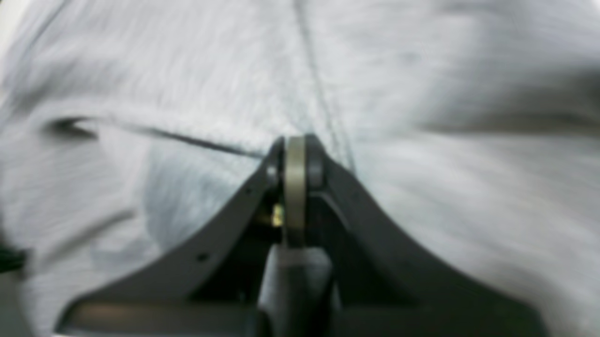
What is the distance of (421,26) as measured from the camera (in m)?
0.110

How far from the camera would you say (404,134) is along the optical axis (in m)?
0.111

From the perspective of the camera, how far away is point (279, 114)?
5.07 inches

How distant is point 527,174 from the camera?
96mm

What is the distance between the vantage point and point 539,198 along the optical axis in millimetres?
95

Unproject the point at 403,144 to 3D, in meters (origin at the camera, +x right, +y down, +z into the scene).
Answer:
(0.044, -0.011, 0.111)

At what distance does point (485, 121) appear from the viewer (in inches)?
3.96

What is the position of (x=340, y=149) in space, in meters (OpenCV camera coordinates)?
(0.018, -0.009, 0.119)

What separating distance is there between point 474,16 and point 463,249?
95 millimetres

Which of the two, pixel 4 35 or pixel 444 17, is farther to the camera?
pixel 4 35

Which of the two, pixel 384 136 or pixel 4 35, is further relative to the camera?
pixel 4 35

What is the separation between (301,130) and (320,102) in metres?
0.016

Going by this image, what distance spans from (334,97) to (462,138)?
56 mm

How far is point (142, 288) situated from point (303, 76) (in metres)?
0.106

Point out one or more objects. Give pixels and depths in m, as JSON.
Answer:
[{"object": "t-shirt", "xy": [422, 196], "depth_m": 0.107}]

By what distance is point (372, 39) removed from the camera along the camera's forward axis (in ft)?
0.385

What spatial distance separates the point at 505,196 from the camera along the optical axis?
9.8cm
